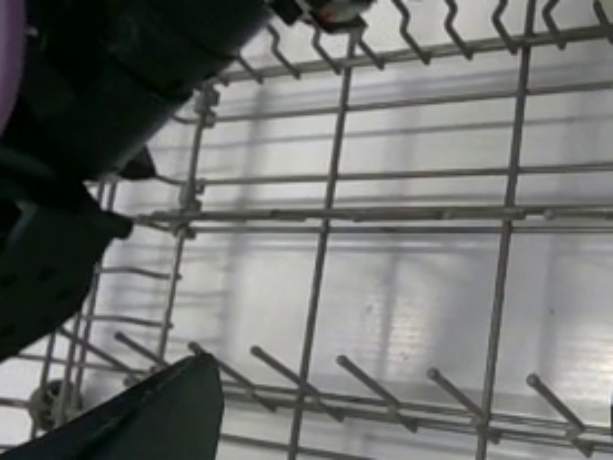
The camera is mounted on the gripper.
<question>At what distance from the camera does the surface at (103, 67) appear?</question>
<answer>Approx. 29.1cm</answer>
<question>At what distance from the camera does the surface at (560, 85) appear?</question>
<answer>Approx. 42.3cm</answer>
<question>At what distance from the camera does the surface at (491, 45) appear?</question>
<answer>Approx. 44.6cm</answer>
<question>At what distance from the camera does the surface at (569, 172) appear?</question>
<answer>Approx. 41.8cm</answer>
